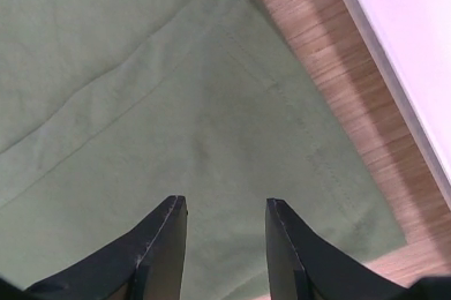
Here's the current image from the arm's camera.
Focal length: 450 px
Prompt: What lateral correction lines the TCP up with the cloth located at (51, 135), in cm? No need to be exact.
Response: left: 10 centimeters

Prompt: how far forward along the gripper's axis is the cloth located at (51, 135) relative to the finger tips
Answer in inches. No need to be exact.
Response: 4 inches

